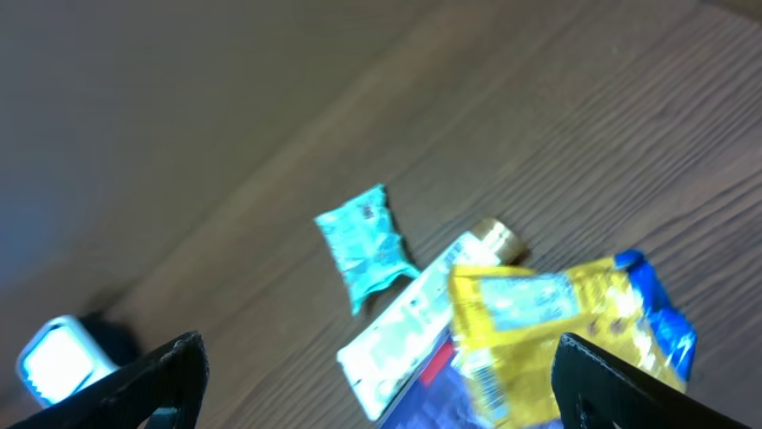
[request] The packet seen at <363, 238>, left or right of the fingertips, and how much, in cm? Digits only. Use signs: + is right.
[reply] -1.7
